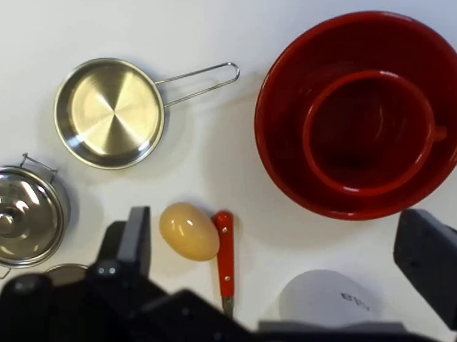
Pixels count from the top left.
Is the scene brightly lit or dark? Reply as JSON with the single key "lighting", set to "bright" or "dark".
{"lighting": "bright"}
Before I pick it up, is the egg at column 190, row 231 wider than 0.02 m?
yes
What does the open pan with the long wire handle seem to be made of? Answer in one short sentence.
It seems to be made of shiny metal.
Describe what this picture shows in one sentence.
A black gripper is seen from above over a white surface holding a red cup inside a red bowl, small metal cookware, a brown egg-shaped object, a red-handled utensil and a white rounded item with lettering on it.
